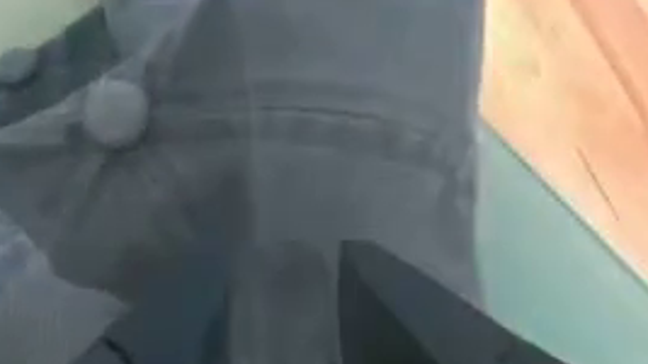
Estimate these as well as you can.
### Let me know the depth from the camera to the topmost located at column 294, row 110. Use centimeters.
16.4 cm

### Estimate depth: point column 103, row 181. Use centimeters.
17.8 cm

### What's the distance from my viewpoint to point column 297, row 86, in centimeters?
16.5 cm

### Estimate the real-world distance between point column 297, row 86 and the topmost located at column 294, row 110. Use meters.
0.005 m

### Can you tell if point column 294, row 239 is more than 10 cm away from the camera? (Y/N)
Y

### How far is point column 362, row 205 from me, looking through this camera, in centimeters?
16.0 cm

